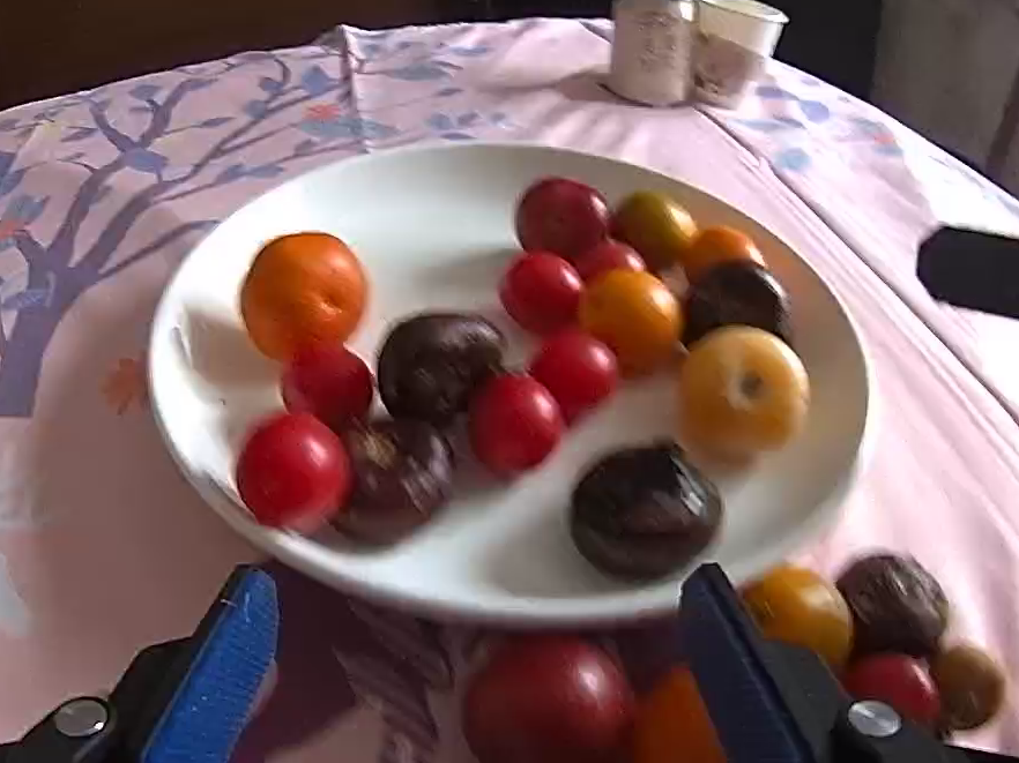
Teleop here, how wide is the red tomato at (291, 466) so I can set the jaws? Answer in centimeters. 2.9 cm
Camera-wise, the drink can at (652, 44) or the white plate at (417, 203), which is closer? the white plate
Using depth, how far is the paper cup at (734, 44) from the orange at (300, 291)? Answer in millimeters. 417 mm
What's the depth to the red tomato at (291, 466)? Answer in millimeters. 169 mm
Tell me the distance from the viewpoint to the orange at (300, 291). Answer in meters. 0.234 m
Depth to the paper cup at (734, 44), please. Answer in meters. 0.467 m
